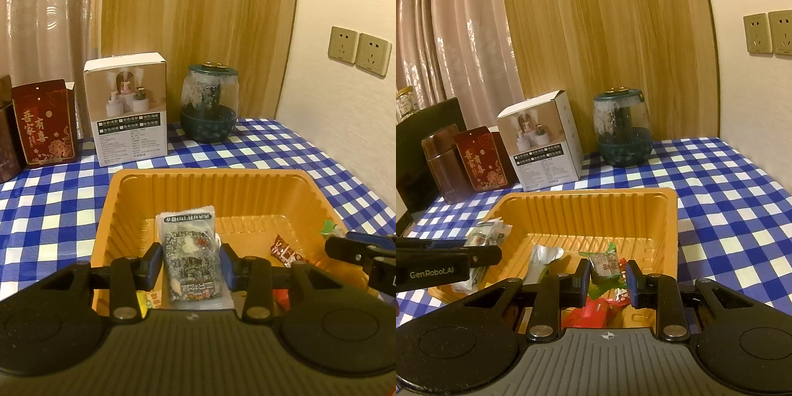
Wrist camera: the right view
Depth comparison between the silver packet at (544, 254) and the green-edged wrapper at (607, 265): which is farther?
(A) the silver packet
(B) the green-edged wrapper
(A) the silver packet

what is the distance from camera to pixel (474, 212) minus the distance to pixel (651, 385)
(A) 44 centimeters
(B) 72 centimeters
(A) 44 centimeters

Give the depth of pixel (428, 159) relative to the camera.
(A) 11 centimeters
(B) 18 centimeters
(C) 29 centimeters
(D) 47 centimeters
(D) 47 centimeters

